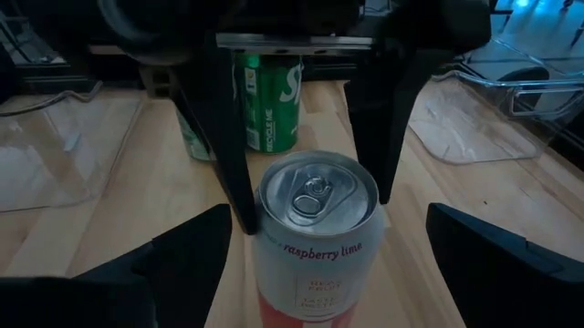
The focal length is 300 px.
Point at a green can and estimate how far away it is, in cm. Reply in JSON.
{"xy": [272, 72], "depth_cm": 27.2}
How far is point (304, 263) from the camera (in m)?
0.12
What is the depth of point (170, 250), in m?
0.07
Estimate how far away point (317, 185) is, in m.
0.14
